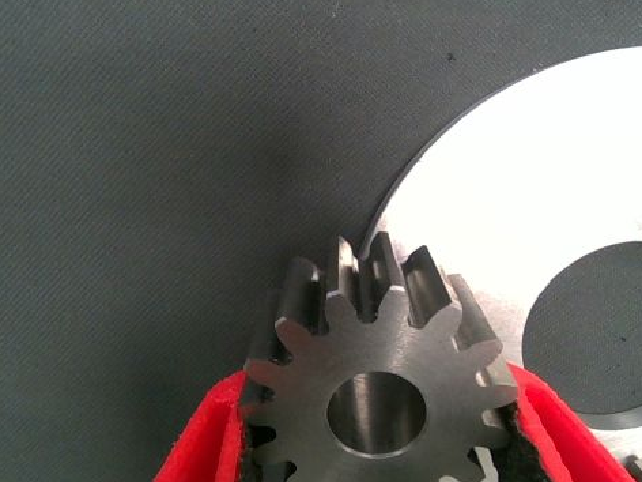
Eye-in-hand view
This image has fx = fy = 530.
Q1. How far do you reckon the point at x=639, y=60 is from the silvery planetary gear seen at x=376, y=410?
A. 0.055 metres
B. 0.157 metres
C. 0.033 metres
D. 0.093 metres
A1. D.

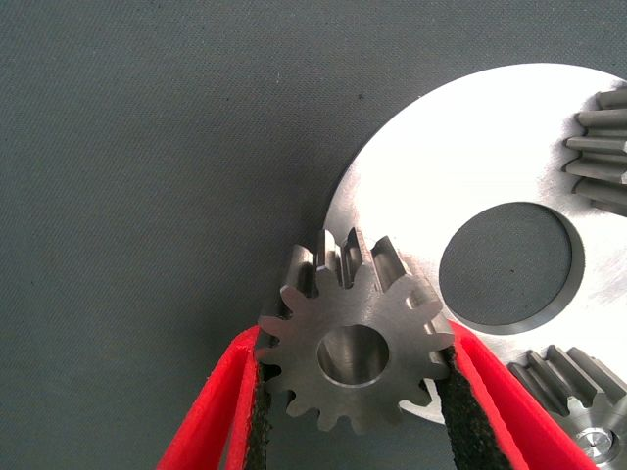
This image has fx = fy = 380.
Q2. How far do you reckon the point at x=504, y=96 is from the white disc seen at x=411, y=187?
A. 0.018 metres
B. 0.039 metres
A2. B.

